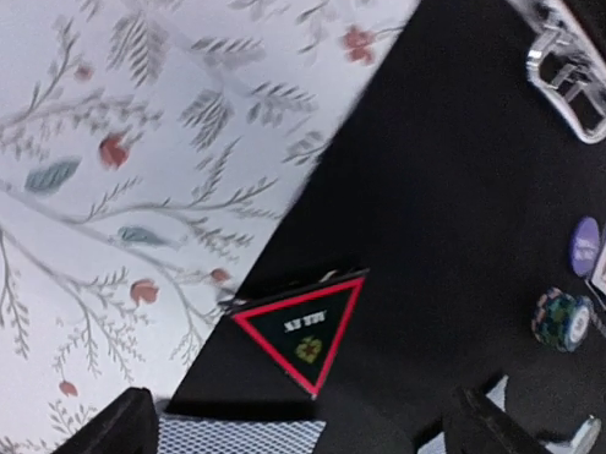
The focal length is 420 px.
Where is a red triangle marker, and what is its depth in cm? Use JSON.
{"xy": [299, 326], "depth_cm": 17.3}
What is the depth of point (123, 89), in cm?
14.4
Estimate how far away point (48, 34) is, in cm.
12.9
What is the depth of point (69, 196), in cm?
14.1
